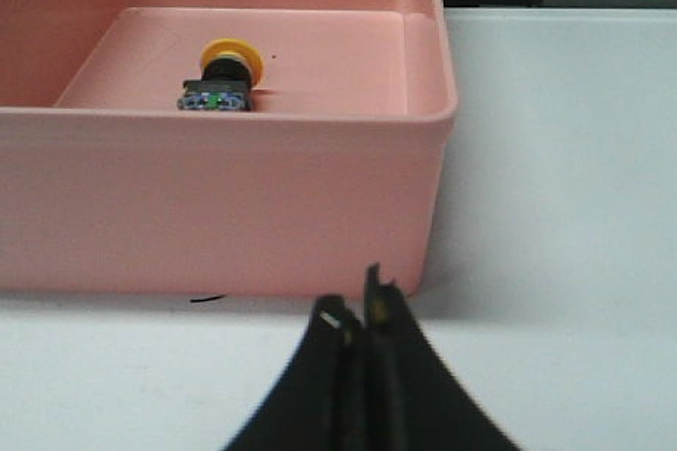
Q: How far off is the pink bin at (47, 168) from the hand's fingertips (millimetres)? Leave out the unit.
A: 199
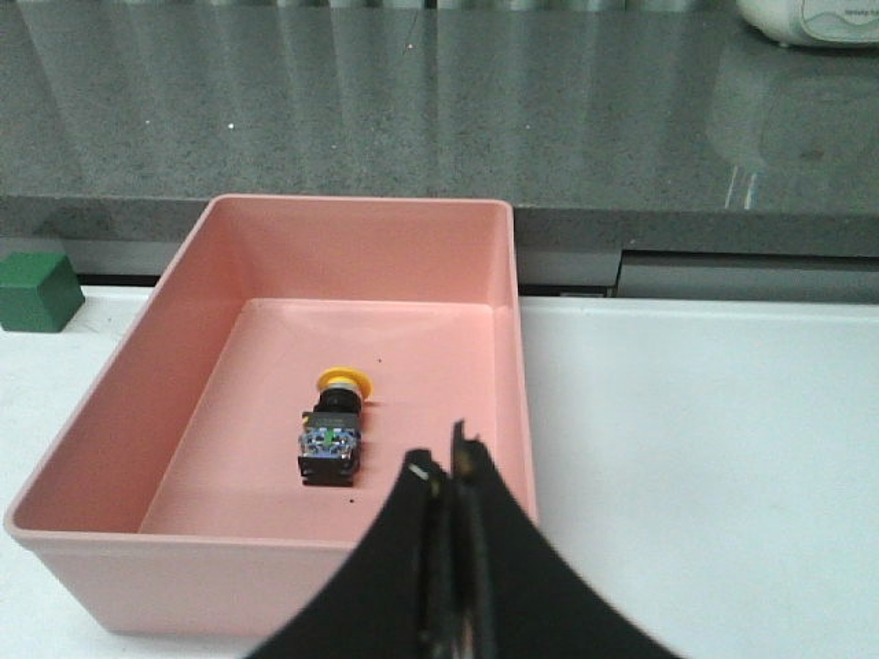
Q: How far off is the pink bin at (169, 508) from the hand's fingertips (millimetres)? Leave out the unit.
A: 367
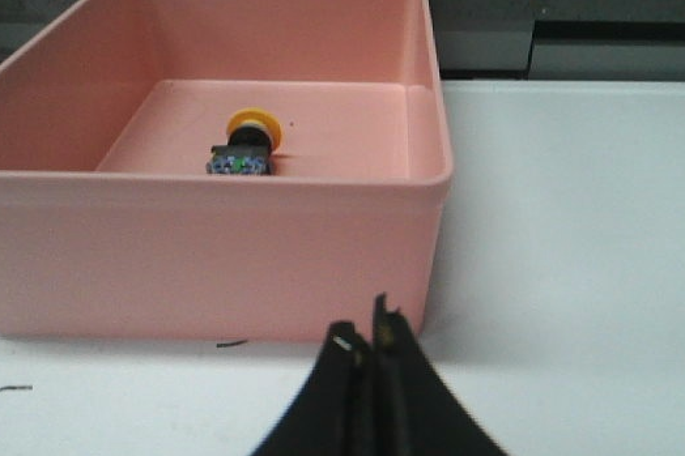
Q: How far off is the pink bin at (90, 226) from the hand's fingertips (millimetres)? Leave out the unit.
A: 201
